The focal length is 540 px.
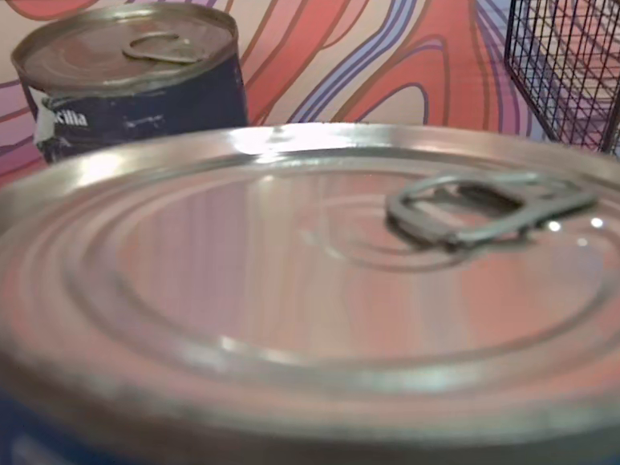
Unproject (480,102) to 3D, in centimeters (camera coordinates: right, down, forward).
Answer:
(14.2, -10.2, 42.6)

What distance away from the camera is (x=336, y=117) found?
438 mm

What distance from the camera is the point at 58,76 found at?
17.2cm

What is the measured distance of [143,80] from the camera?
0.169 meters

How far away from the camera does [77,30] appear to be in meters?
0.201

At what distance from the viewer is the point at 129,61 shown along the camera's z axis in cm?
18.0

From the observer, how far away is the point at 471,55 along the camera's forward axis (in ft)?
1.325

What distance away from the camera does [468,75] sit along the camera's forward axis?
414mm

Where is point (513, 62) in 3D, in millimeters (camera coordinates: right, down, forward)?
(144, -112, 356)

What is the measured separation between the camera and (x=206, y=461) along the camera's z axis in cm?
4.1

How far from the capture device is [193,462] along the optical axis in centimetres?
4.6

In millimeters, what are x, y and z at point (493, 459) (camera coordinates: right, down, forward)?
(14, 15, 41)
